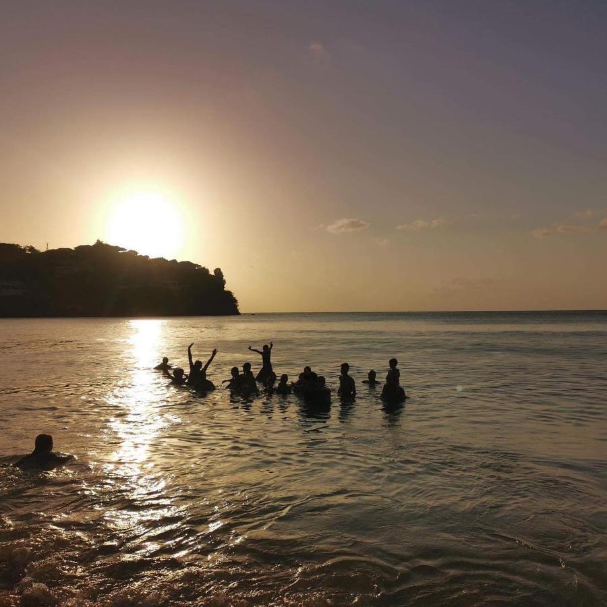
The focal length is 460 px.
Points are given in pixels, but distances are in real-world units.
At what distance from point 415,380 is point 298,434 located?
14.0 metres

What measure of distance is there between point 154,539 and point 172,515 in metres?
0.90

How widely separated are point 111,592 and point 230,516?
250cm

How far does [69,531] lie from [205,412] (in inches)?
387

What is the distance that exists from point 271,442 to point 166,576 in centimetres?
689

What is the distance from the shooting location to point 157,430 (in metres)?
14.3

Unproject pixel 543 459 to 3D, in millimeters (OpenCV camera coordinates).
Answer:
(5795, 3774, 11211)

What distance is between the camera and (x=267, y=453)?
1185 centimetres

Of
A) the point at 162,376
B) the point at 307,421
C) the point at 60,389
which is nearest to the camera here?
the point at 307,421

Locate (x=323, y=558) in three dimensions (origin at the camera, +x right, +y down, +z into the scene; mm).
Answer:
(282, 3618, 6574)

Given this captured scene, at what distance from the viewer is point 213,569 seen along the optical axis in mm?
6312

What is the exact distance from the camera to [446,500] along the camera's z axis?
28.4 feet

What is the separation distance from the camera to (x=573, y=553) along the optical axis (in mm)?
6637

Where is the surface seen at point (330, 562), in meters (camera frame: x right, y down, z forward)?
(0.37, 3.61, 6.48)

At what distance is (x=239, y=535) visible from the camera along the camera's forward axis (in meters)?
7.32

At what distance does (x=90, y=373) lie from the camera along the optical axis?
29.2 metres

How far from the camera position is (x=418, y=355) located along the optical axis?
42.1 meters

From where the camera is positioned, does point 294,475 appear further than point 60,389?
No

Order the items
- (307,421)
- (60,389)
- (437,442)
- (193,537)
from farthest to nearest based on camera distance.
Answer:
1. (60,389)
2. (307,421)
3. (437,442)
4. (193,537)

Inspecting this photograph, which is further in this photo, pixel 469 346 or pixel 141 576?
pixel 469 346

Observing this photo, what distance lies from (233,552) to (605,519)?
20.2 feet

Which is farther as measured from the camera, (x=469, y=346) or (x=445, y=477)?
(x=469, y=346)

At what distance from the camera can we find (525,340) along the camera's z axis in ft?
204
